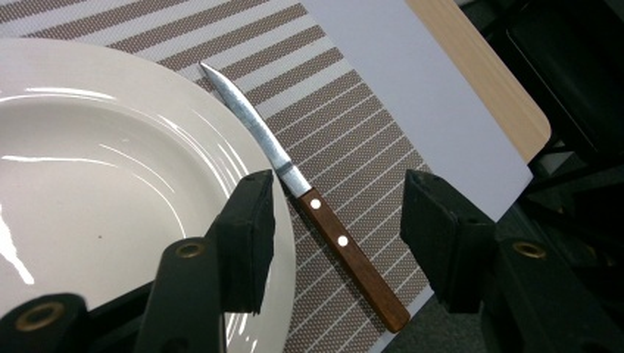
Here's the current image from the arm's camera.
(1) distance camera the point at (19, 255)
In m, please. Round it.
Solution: The camera is 0.15 m from the point at (19, 255).
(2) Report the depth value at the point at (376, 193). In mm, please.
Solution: 219 mm from the camera.
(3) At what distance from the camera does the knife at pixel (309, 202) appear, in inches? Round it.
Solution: 8 in from the camera.
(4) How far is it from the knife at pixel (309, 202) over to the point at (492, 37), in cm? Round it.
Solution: I'd say 77 cm.
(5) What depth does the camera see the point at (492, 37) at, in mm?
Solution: 741 mm, roughly.
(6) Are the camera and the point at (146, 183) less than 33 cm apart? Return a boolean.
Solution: True
